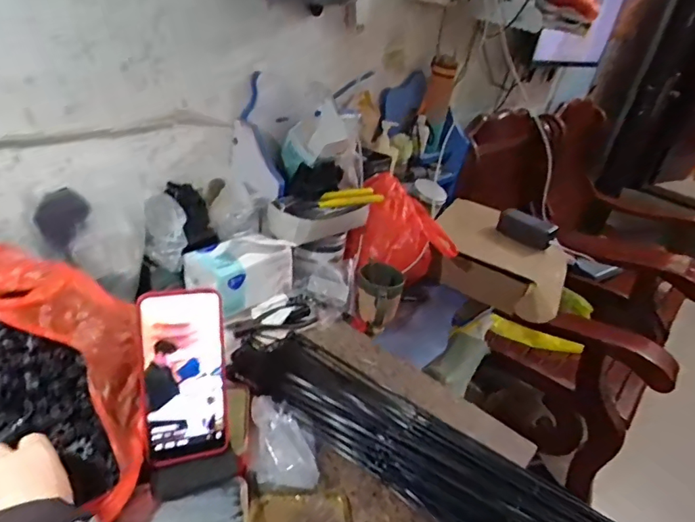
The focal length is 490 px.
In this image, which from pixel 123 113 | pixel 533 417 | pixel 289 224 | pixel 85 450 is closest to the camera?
pixel 85 450

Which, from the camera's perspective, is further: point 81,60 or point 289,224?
point 289,224

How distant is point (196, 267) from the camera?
724 mm

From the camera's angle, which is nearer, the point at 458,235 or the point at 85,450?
the point at 85,450

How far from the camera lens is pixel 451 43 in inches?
50.30

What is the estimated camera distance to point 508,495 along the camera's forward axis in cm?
51.9

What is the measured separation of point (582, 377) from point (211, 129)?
1.16 m

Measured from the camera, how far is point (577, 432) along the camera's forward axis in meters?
1.50

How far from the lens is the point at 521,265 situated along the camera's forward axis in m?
1.21

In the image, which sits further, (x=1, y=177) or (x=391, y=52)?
(x=391, y=52)

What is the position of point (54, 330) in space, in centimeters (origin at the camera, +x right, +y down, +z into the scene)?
(-27.6, 6.5, 45.7)

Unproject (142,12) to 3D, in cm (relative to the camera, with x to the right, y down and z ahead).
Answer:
(-28.7, -34.8, 68.1)

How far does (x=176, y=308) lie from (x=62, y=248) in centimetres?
24.3

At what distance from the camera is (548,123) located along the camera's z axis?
192.8 cm

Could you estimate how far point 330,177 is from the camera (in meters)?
0.87

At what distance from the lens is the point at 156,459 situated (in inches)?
18.24

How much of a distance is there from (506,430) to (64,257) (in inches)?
24.14

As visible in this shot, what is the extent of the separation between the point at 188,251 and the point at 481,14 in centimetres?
92.2

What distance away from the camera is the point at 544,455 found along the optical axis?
1.56m

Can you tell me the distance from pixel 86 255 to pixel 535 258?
960mm

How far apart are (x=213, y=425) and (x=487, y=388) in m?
1.19

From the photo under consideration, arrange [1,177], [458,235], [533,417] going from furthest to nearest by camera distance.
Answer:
[533,417] → [458,235] → [1,177]

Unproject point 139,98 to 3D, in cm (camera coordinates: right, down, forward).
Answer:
(-31.2, -24.3, 72.9)
